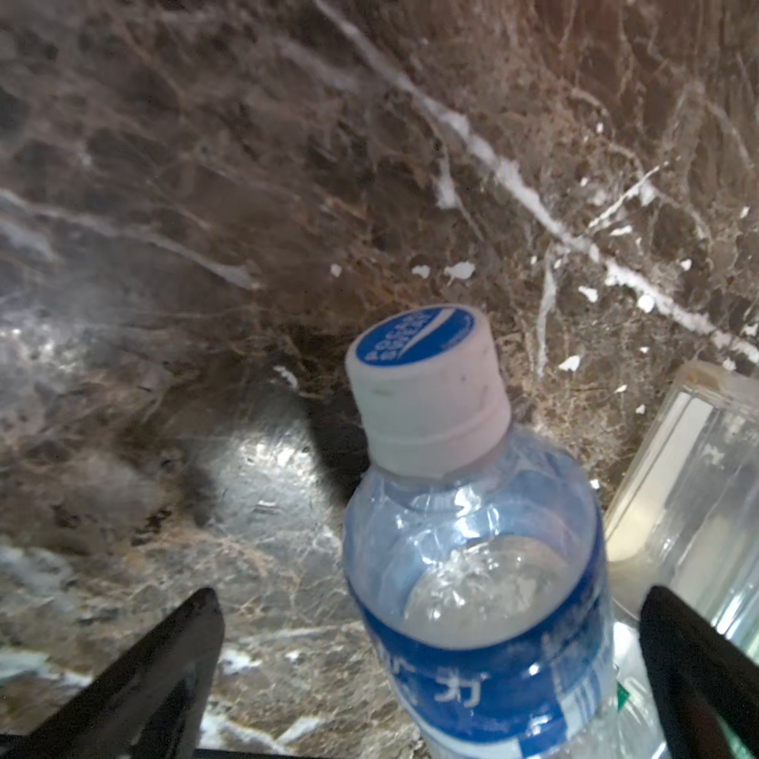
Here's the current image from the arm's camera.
To grasp the bottle at (x=474, y=565), the jaws have to slide right.
Seen from the hand camera, aiming at the bottle at (x=474, y=565) calls for a shift up.
